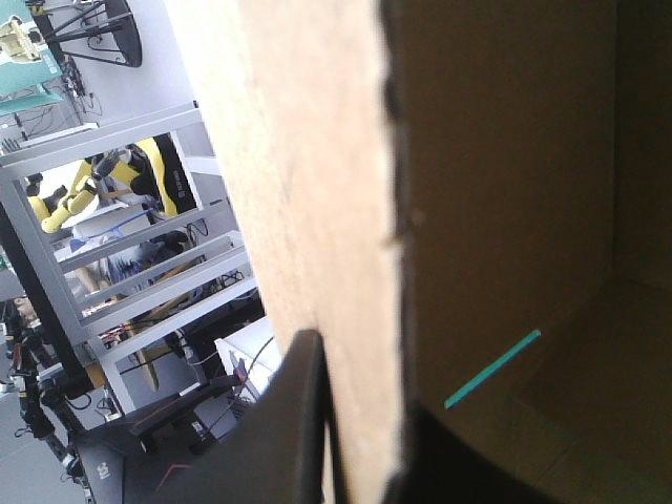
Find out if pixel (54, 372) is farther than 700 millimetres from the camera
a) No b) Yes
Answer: b) Yes
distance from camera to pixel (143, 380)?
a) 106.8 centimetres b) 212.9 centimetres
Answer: b) 212.9 centimetres
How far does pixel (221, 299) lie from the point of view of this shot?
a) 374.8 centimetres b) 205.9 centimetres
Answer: b) 205.9 centimetres
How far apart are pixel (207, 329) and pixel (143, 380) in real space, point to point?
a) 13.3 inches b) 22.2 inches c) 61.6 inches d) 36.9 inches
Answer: a) 13.3 inches
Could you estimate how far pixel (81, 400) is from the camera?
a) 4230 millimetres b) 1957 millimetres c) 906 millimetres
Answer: b) 1957 millimetres
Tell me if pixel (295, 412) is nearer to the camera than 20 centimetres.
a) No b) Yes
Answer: b) Yes
